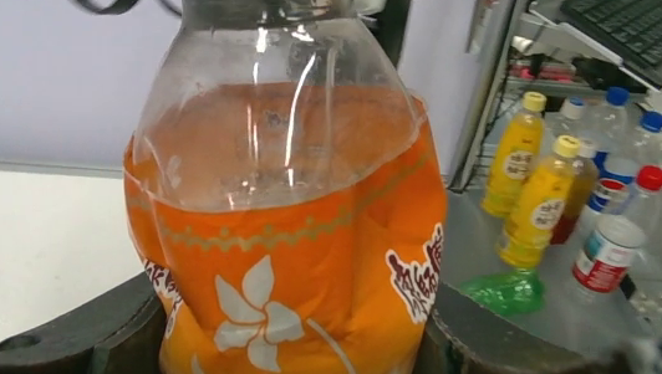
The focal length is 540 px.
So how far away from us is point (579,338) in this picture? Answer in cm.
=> Roughly 73.8 cm
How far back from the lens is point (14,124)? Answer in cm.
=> Roughly 91.5 cm
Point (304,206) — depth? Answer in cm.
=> Roughly 7.0 cm
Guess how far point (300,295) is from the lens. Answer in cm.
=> Roughly 7.1 cm
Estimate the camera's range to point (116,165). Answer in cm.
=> Roughly 96.5 cm
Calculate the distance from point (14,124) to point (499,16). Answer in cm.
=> Roughly 82.0 cm
